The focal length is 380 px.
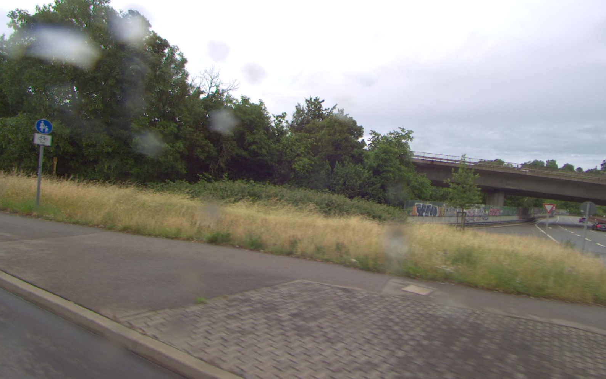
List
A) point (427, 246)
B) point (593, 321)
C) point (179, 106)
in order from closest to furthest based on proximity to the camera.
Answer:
1. point (593, 321)
2. point (427, 246)
3. point (179, 106)

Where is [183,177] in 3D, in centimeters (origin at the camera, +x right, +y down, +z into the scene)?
(-827, -74, 2706)

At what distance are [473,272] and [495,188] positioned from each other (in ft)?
234

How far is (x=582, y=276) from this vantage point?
27.6ft

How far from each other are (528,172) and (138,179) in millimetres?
63228

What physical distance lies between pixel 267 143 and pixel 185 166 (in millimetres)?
6660

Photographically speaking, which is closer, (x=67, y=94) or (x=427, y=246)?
(x=427, y=246)

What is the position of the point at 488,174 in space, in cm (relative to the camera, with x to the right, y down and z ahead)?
(3435, -275, 6760)

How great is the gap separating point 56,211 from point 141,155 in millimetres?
14783

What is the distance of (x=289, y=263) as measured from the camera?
835cm

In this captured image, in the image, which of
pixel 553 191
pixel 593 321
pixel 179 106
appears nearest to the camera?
pixel 593 321

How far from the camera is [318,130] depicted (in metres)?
36.4

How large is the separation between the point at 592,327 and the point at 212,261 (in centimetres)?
687

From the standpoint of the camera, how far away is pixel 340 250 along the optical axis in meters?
10.0

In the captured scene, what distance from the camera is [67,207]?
11794 mm

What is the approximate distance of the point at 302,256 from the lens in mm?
9518

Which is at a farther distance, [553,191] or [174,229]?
[553,191]

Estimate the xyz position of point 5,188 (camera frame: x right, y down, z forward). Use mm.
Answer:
(-9380, -21, 12604)

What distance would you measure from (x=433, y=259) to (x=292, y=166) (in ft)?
69.2

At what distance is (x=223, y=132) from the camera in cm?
2750

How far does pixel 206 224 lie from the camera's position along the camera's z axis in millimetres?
11255

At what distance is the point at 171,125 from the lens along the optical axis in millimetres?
25077

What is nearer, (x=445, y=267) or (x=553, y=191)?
(x=445, y=267)
